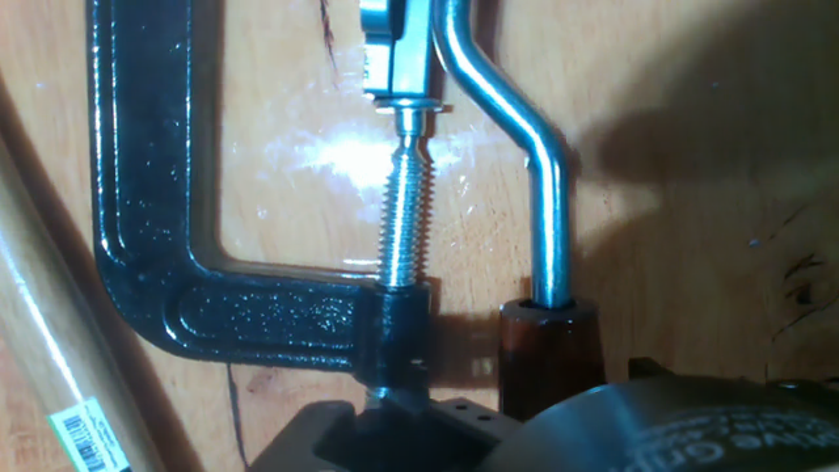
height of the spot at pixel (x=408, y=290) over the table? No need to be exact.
2 centimetres

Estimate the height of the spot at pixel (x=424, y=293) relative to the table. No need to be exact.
2 centimetres

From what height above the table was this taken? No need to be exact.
23 centimetres

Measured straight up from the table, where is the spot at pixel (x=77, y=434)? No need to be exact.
3 centimetres

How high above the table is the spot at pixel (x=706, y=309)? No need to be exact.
0 centimetres

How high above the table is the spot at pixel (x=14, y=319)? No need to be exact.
3 centimetres

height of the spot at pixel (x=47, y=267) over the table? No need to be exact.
2 centimetres

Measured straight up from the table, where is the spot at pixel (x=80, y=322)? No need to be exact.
2 centimetres

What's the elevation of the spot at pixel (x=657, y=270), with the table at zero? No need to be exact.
0 centimetres

